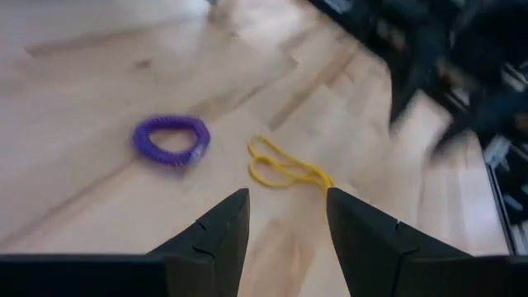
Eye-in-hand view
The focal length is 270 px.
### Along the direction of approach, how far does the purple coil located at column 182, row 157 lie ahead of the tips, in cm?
Roughly 7.6 centimeters ahead of the tips.

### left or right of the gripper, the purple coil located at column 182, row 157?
It's left for the purple coil located at column 182, row 157.

